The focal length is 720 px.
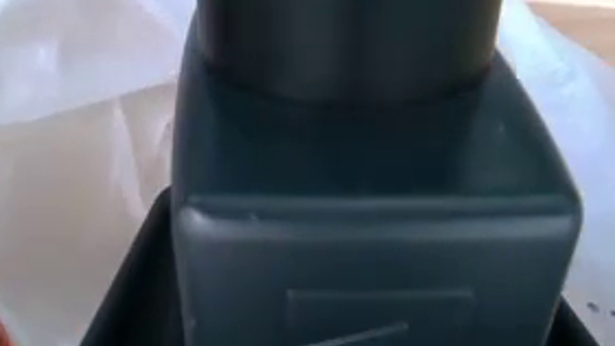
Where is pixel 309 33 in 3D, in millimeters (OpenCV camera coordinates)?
(0, -12, 65)

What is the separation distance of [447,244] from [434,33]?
0.064ft

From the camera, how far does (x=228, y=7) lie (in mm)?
68

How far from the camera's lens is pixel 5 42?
199 mm

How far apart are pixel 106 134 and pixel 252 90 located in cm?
17.6

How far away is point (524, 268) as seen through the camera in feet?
0.198

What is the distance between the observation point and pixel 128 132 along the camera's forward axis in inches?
9.30

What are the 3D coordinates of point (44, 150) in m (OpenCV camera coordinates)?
(-0.085, -0.007, 0.228)

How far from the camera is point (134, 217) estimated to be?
0.727 feet

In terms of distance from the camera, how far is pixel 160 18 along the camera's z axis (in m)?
0.191

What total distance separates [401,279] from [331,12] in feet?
0.078

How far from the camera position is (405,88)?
0.068m

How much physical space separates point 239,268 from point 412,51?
0.082 ft

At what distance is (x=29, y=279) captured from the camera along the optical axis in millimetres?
202

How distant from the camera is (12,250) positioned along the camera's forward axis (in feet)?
0.682

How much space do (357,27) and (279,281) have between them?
0.91 inches

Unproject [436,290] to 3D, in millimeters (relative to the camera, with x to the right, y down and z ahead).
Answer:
(11, 10, 61)
